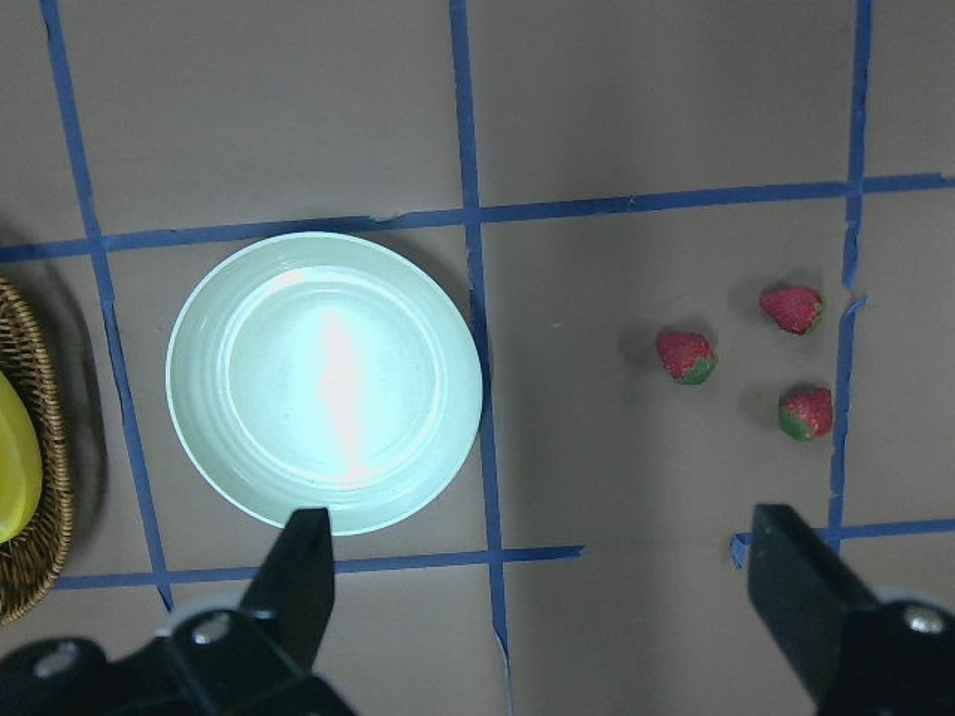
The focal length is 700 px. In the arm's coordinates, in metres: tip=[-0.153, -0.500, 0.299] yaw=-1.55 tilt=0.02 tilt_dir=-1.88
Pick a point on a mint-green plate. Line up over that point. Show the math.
Mint-green plate: pixel (323, 369)
Spot straight below the gripper: (507, 317)
Error right in the picture ≈ -0.121 m
Error up in the picture ≈ -0.030 m
Picture right, in the arm's axes = (cos(yaw), sin(yaw)) = (cos(-1.55), sin(-1.55)) = (0.021, -1.000)
Picture up, in the arm's axes = (-sin(yaw), cos(yaw)) = (1.000, 0.021)
Move = error right · picture right + error up · picture up = -0.121 · (0.021, -1.000) + (-0.030) · (1.000, 0.021) = (-0.033, 0.120) m
Goal = tip + move = (-0.153, -0.500) + (-0.033, 0.120) = (-0.186, -0.380) m
Distance to move = √((-0.033)² + 0.120²) = 0.124 m
Already lined up (within 0.02 m)? 0.124 ≥ 0.02, so no
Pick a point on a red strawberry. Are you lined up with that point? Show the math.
Red strawberry: pixel (688, 357)
Spot straight below the gripper: (507, 317)
Error right in the picture ≈ 0.112 m
Error up in the picture ≈ -0.022 m
Picture right, in the arm's axes = (cos(yaw), sin(yaw)) = (cos(-1.55), sin(-1.55)) = (0.021, -1.000)
Picture up, in the arm's axes = (-sin(yaw), cos(yaw)) = (1.000, 0.021)
Move = error right · picture right + error up · picture up = 0.112 · (0.021, -1.000) + (-0.022) · (1.000, 0.021) = (-0.020, -0.112) m
Goal = tip + move = (-0.153, -0.500) + (-0.020, -0.112) = (-0.173, -0.612) m
Distance to move = √((-0.020)² + (-0.112)²) = 0.114 m
Lined up (within 0.02 m)? 0.114 ≥ 0.02, so no
